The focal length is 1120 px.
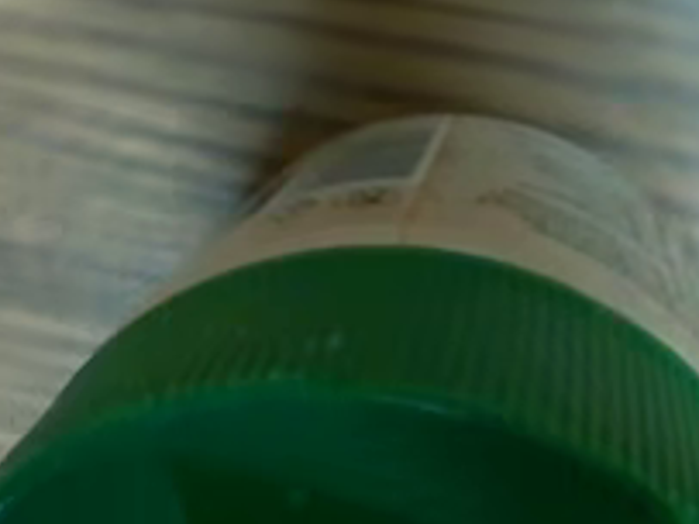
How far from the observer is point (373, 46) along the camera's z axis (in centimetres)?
14.3

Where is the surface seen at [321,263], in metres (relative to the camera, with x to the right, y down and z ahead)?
(-0.002, 0.000, 0.078)

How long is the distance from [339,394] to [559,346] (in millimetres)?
17

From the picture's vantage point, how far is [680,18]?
0.447ft

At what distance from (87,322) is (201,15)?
0.153 ft

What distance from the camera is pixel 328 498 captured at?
64 mm

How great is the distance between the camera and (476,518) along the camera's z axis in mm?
63

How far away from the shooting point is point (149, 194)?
15.3 cm

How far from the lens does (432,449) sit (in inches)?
2.45

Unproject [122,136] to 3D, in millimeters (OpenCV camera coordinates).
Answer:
(-30, -17, 151)

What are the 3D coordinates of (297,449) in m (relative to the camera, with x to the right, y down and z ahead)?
(-0.003, 0.011, 0.063)

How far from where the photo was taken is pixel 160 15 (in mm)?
146

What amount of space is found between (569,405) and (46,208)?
0.107 meters

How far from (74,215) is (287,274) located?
8.6 cm

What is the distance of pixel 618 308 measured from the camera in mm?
82

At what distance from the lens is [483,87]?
142 mm

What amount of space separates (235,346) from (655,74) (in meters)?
0.089
